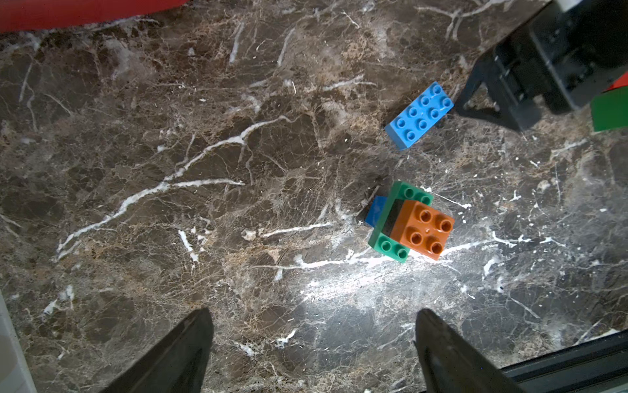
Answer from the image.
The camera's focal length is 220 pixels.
How far is the orange square brick at column 423, row 230 from the light blue oblong lego brick at column 420, row 116 (m)? They're about 0.127 meters apart.
I'm about to grab the light blue oblong lego brick at column 420, row 116. How wide is it (m)? It measures about 0.031 meters.
Tell me which of the orange square brick at column 423, row 230 and the light blue oblong lego brick at column 420, row 116 sits nearer to the lens. The nearer one is the orange square brick.
